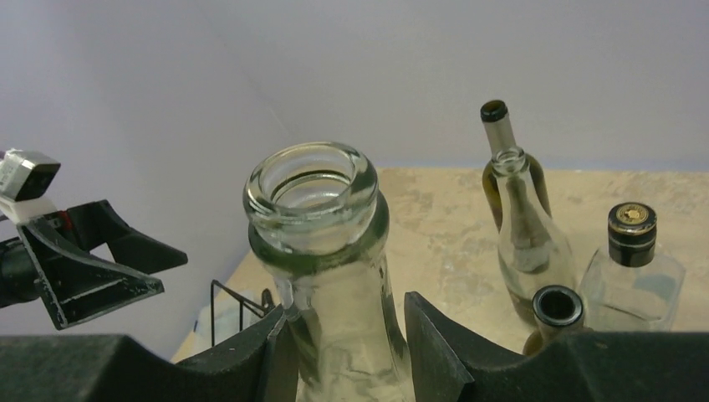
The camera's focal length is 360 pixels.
How far away from the viewer does the surface at (597,128) sit?
Answer:
57.9 cm
What's the camera depth reading for the surface at (231,131)?
Answer:
91.3 cm
Between the surface at (444,193) and the surface at (415,126), what's the distance?
Answer:
15.7 cm
